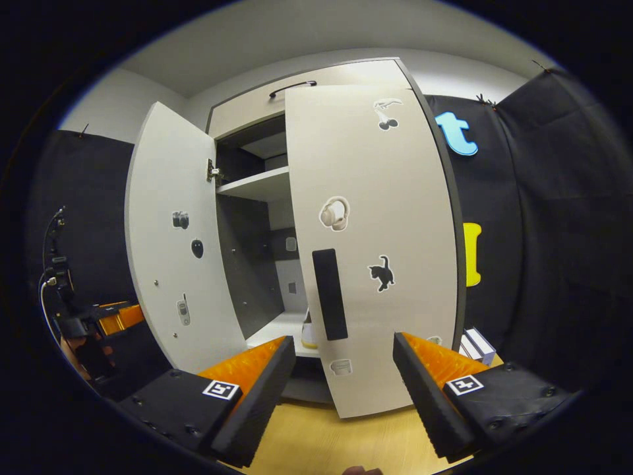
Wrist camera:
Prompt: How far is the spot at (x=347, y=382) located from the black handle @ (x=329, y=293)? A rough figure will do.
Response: 0.23 m

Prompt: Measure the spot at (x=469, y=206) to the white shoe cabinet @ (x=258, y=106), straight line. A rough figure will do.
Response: 0.90 m

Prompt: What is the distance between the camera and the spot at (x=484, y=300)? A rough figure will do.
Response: 0.72 m

